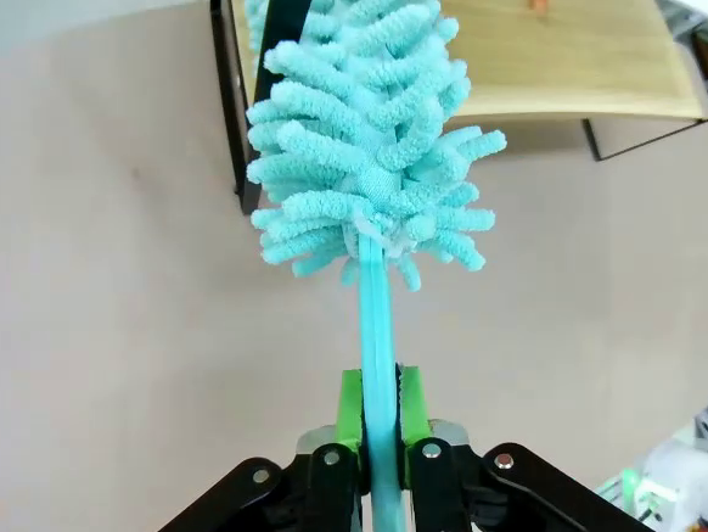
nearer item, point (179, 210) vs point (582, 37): Point (582, 37).
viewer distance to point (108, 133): 322 millimeters.
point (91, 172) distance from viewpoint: 316 millimeters.
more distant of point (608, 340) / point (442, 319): Point (608, 340).
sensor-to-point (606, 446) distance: 431 millimeters.
